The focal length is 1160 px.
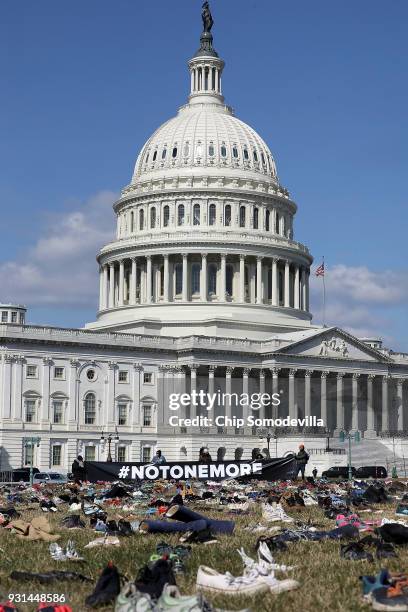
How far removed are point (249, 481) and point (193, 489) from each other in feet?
21.1

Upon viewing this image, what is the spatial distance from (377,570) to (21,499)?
27.0m

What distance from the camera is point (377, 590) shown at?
1739 centimetres

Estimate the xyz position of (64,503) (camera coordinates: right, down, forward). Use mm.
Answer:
(-5177, 7330, 43031)

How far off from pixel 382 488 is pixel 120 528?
64.5 ft

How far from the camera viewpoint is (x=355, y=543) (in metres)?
24.0

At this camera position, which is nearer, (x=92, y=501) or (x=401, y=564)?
(x=401, y=564)

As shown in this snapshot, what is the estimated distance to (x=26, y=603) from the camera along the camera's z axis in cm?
1809

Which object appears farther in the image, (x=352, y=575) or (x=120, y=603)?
(x=352, y=575)

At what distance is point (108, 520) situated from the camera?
32.3 meters

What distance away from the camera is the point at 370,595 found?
57.6 feet

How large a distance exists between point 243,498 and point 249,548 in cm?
1863

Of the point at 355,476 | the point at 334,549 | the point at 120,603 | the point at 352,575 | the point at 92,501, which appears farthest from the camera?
the point at 355,476

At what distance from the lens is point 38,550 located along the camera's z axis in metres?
24.8

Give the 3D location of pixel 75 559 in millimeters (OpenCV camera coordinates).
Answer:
(-2516, 4964, 22703)

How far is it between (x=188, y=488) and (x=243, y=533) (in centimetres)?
1918

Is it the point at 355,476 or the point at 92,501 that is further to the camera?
the point at 355,476

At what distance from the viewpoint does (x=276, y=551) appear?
23.8 metres

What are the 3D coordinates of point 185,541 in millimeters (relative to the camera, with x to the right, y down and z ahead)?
(-412, 5246, 25828)

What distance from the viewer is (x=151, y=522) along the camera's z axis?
28297 millimetres

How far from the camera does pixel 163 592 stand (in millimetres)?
16781

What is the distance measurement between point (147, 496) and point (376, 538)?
20.8 meters

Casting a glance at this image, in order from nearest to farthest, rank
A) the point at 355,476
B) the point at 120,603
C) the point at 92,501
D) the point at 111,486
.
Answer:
the point at 120,603 → the point at 92,501 → the point at 111,486 → the point at 355,476
